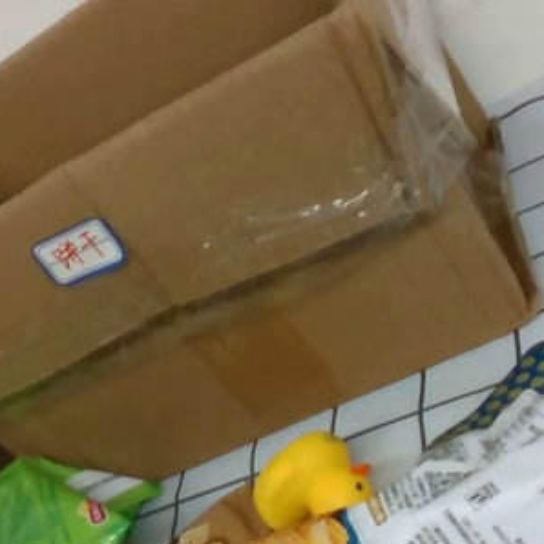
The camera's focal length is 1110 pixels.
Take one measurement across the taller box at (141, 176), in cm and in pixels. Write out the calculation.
Real size ≈ 24.4 cm
Opposite edges: (57, 25), (279, 426)
Apparent size = √((279 − 57)² + (426 − 25)²) = 458 px
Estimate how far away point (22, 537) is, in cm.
51.8
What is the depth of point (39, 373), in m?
0.54
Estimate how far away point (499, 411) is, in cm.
43.8
